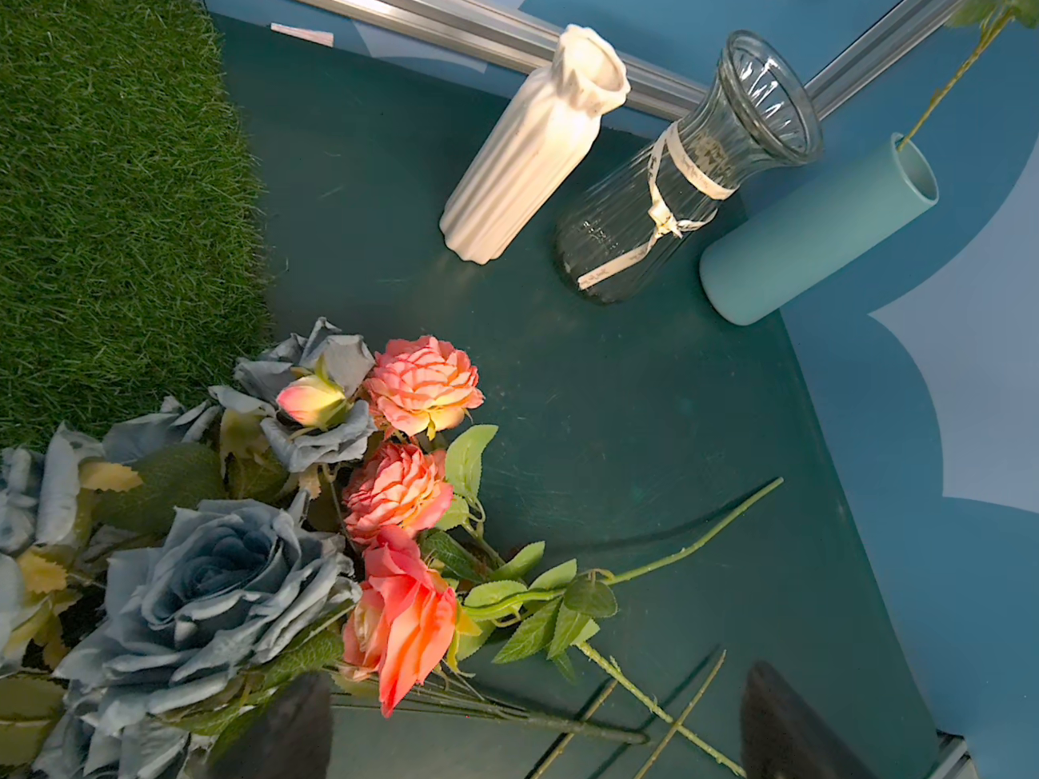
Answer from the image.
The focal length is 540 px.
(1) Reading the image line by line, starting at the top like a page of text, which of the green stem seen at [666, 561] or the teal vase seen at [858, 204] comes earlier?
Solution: The teal vase
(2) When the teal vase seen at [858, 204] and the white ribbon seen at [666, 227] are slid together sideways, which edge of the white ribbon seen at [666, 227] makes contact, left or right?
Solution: Right
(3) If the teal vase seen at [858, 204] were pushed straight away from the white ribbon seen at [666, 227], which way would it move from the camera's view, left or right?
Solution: Right
